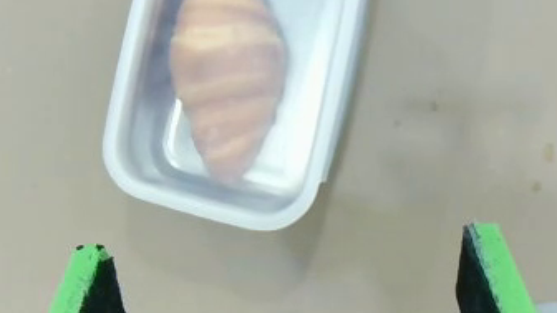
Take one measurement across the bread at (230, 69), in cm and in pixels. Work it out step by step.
Real size ≈ 7.3 cm
Edge pixels: (171, 54), (283, 83)
Apparent size = √((283 − 171)² + (83 − 54)²) = 116 px
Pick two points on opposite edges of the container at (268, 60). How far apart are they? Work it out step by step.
Real size ≈ 14.2 cm
Edge pixels: (127, 29), (352, 79)
Apparent size = √((352 − 127)² + (79 − 29)²) = 230 px
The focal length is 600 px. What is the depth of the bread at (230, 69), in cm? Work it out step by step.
Distance = focal length × real size / apparent size = 600 × 7.3 / 116 = 37.8 cm
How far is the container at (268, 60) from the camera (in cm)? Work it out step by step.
Distance = focal length × real size / apparent size = 600 × 14.2 / 230 = 37.0 cm
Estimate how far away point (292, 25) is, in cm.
38.8
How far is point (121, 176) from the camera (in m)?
0.358
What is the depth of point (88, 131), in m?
0.422
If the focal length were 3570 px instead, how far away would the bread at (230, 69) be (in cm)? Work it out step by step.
Distance = focal length × real size / apparent size = 3570 × 7.3 / 116 = 224.7 cm
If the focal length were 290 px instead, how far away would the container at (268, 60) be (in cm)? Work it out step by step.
Distance = focal length × real size / apparent size = 290 × 14.2 / 230 = 17.9 cm
